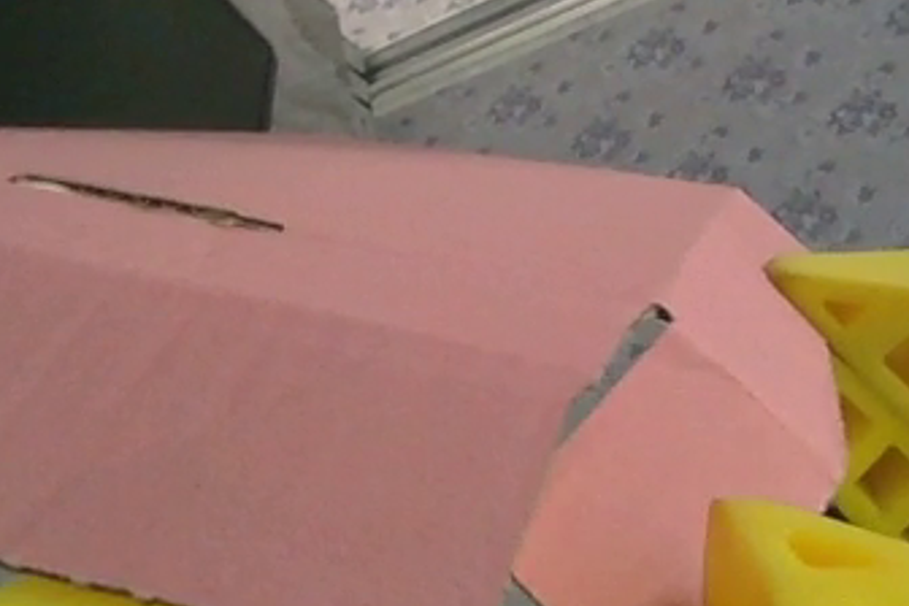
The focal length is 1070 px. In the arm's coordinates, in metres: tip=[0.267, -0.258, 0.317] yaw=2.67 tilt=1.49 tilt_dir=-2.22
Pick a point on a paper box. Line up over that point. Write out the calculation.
Paper box: pixel (258, 382)
Where the gripper would land: (498, 560)
Gap right in the picture: about -0.028 m
Gap up in the picture: about 0.002 m
Picture right, in the arm's axes = (cos(yaw), sin(yaw)) = (cos(2.67), sin(2.67)) = (-0.891, 0.454)
Picture up, in the arm's axes = (-sin(yaw), cos(yaw)) = (-0.454, -0.891)
Move = gap right * picture right + gap up * picture up = -0.028 * (-0.891, 0.454) + 0.002 * (-0.454, -0.891) = (0.024, -0.014) m
New position = tip + move = (0.267, -0.258) + (0.024, -0.014) = (0.291, -0.272) m
Length of the move = sqrt(0.024^2 + (-0.014)^2) = 0.028 m
Lined up to begin with (within 0.02 m)? 0.028 >= 0.02, so no
